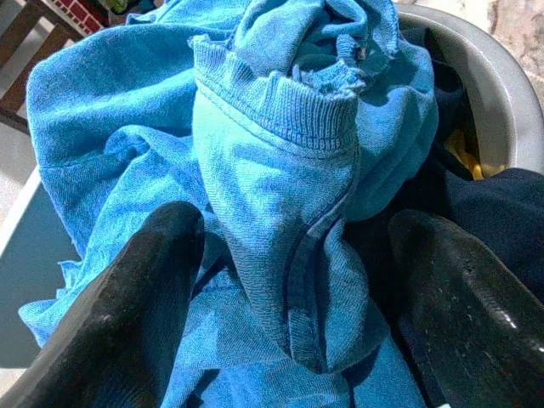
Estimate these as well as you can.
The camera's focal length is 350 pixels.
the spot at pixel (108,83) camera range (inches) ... 5.3
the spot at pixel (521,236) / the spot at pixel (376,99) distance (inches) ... 3.0
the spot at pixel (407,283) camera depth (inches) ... 3.6
